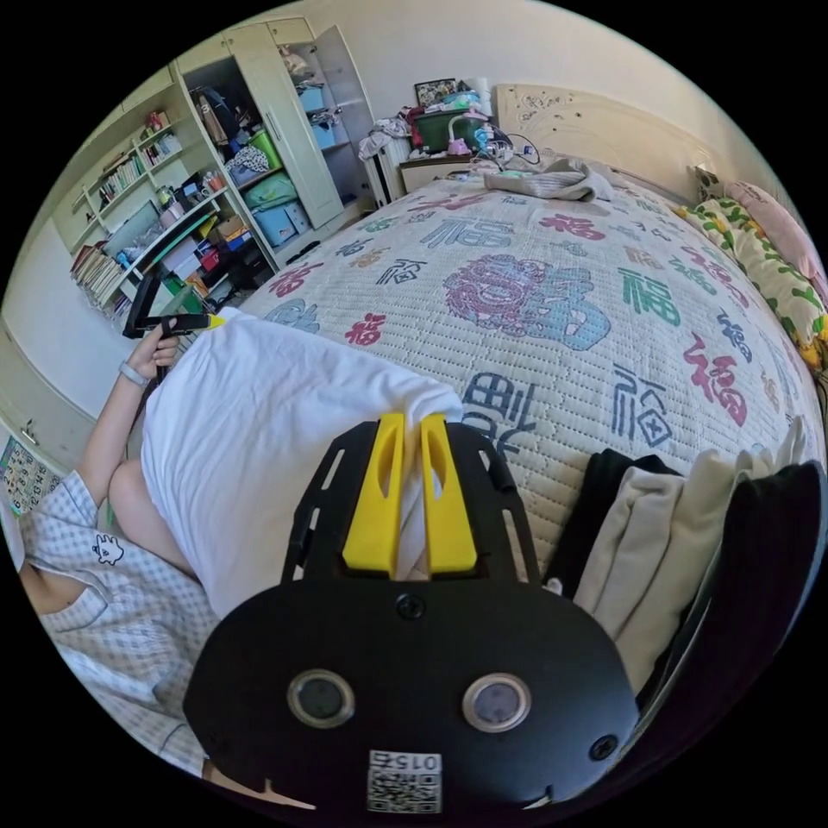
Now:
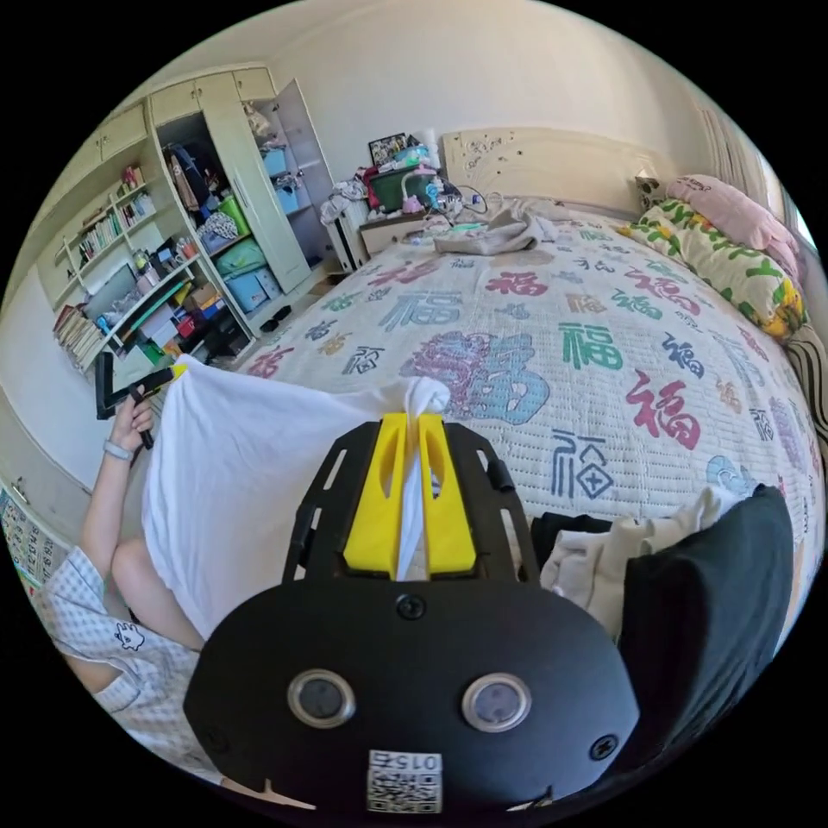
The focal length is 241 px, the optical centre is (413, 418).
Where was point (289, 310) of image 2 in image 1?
[318, 243]
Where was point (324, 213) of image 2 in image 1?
[363, 149]
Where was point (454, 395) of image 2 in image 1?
[504, 311]
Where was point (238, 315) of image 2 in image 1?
[264, 248]
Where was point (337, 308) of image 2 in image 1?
[373, 229]
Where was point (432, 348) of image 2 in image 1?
[481, 266]
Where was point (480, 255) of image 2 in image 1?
[533, 196]
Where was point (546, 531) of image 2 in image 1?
[608, 470]
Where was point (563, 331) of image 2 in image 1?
[623, 275]
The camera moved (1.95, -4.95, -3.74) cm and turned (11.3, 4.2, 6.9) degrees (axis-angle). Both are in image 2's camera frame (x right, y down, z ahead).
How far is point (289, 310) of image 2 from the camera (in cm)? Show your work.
Same point in image 1: (318, 243)
Lens distortion: too large to triangulate
Depth by eye: about 203.3 cm
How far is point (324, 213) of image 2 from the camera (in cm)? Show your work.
Same point in image 1: (363, 149)
Lens distortion: too large to triangulate
Depth by eye: about 145.2 cm
